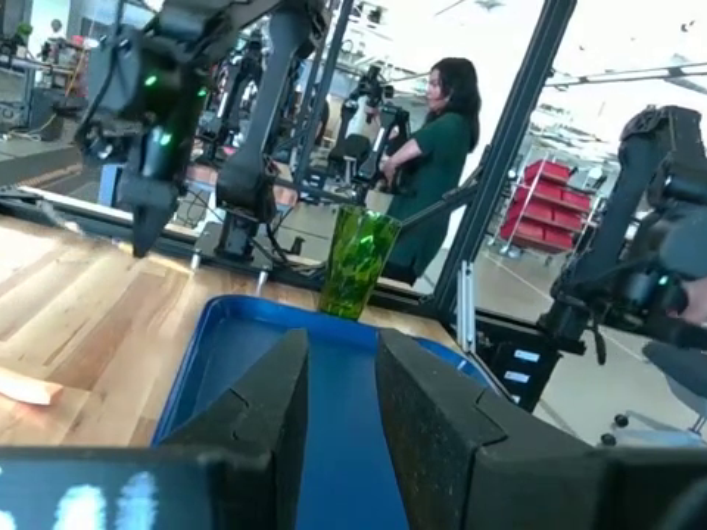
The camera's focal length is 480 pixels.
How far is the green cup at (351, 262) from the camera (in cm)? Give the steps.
Physical size ≈ 7.7 cm
Edges: (330, 256), (380, 271)
Apparent size = √((380 − 330)² + (271 − 256)²) = 52 px
Depth = focal length × physical size / apparent size = 480 × 7.7 / 52 = 71.1 cm
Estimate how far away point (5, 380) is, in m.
0.371
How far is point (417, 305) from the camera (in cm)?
82.5
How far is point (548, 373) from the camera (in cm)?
87.4
